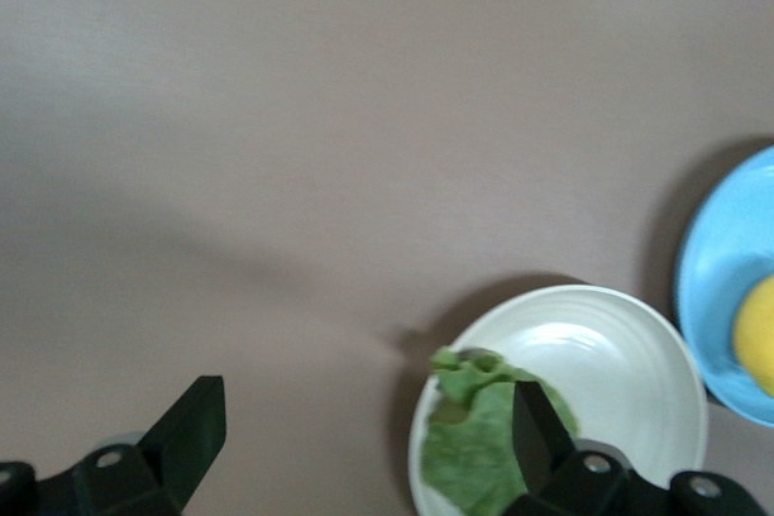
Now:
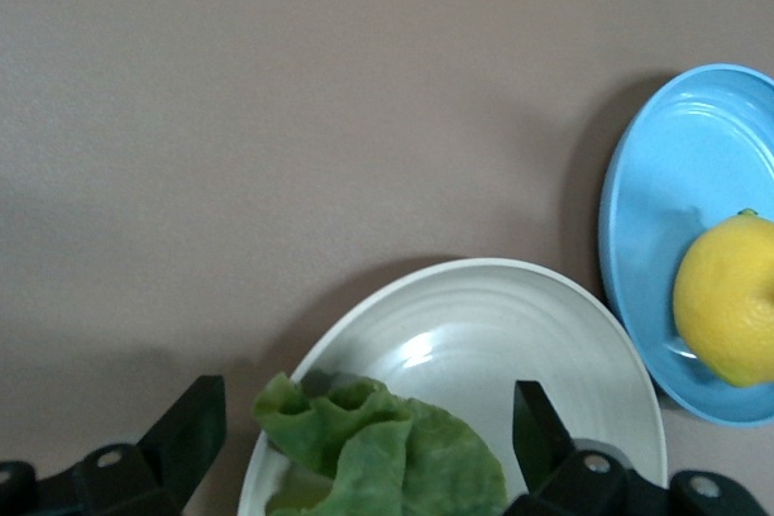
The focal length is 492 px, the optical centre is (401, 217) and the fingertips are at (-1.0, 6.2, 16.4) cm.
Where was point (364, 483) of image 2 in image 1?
[488, 415]
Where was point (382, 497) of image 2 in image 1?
[498, 426]
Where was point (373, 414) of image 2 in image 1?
[497, 376]
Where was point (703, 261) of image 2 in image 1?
[762, 300]
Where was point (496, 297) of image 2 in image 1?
[589, 308]
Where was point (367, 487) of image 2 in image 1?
[489, 418]
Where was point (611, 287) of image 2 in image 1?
[681, 312]
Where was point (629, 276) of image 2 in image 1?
[699, 303]
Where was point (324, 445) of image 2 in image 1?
[466, 390]
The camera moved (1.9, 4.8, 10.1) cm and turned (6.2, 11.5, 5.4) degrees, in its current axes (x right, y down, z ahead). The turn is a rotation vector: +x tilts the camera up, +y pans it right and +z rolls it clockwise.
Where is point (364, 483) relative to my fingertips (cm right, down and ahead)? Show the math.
In image 1: (488, 415)
Lens distortion: small
Corrected for the turn = (488, 415) rotated by (-6.2, -11.5, -5.4) degrees = (412, 471)
Disparity in x = 412 - 364 = 48 px
Pixels from centre = 412 - 401 = 11 px
Depth = (focal length · move right - pixels from centre · move ahead) / disparity = (492 · 1.9 - 11 · 10.1) / 48 = (934.8 - 111.1) / 48 = 823.7 / 48 = 17.2 cm
Right of the camera = (x - centre x) · depth / focal length = (364 - 401) · 17.2 / 492 = -1.3 cm
Down from the camera = (y - centre y) · depth / focal length = (483 - 217) · 17.2 / 492 = 9.3 cm
Offset = (right, down, depth) - fingertips = (-1.3, 9.3, 17.2) - (-1.0, 6.2, 16.4) = (-0.3, 3.1, 0.8) cm
Would the fingertips close on that exact spot? no
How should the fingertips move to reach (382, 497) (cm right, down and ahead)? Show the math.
In image 1: (498, 426)
Lens distortion: small
Corrected for the turn = (498, 426) rotated by (-6.2, -11.5, -5.4) degrees = (423, 480)
Disparity in x = 423 - 382 = 41 px
Pixels from centre = 423 - 401 = 22 px
Depth = (focal length · move right - pixels from centre · move ahead) / disparity = (492 · 1.9 - 22 · 10.1) / 41 = (934.8 - 222.2) / 41 = 712.6 / 41 = 17.4 cm
Right of the camera = (x - centre x) · depth / focal length = (382 - 401) · 17.4 / 492 = -0.7 cm
Down from the camera = (y - centre y) · depth / focal length = (497 - 217) · 17.4 / 492 = 9.9 cm
Offset = (right, down, depth) - fingertips = (-0.7, 9.9, 17.4) - (-1.0, 6.2, 16.4) = (0.3, 3.7, 1.0) cm
Would the fingertips close on that exact spot? no
